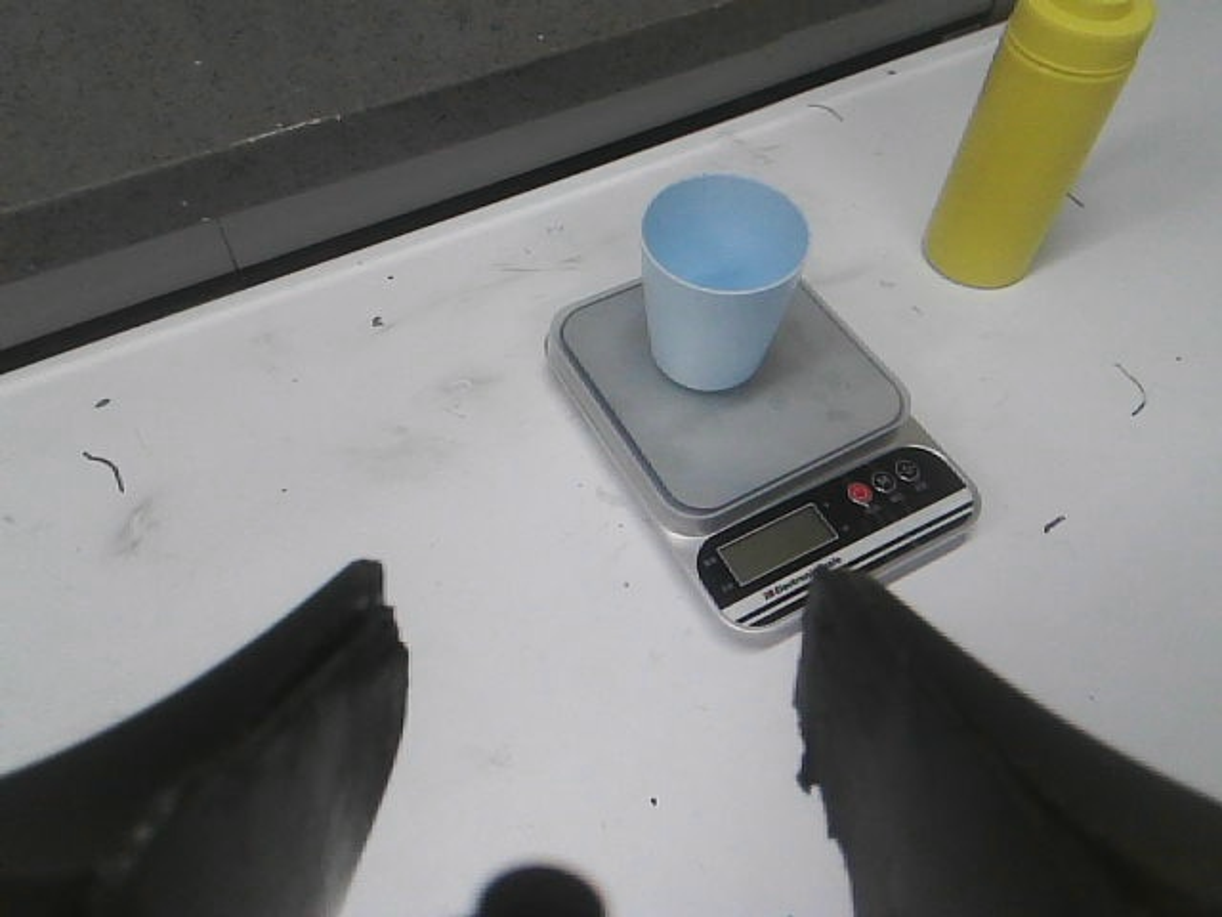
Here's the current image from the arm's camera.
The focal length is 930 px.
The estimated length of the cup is 3.9 inches.
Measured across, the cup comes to 2.6 inches.
